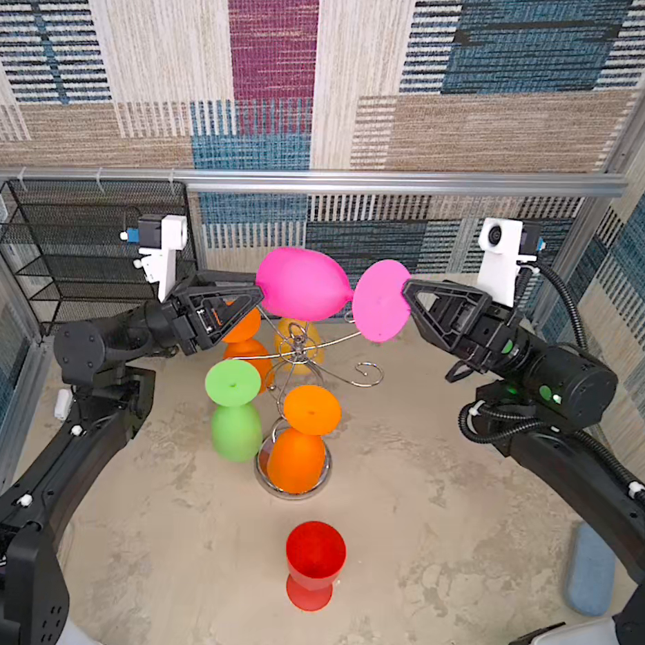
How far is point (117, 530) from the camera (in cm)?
91.7
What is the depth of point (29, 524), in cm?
45.6
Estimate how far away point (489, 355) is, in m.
0.50
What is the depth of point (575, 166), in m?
0.99
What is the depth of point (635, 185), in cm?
94.2
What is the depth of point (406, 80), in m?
0.86
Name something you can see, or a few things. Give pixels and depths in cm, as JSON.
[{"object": "front orange wine glass", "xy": [296, 462], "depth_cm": 73.0}, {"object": "red wine glass", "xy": [316, 552], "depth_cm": 80.8}, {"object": "chrome wine glass rack", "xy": [295, 494], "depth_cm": 96.5}, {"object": "green wine glass", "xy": [236, 433], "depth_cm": 77.5}]
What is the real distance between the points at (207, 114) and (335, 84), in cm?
22.0
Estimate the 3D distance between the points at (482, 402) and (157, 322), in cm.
37.6
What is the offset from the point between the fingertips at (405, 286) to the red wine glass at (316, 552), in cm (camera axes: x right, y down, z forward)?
-5.6, 35.8, 30.8
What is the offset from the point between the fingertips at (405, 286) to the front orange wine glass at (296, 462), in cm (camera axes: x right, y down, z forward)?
-9.1, 20.7, 23.1
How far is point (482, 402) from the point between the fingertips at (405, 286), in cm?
18.7
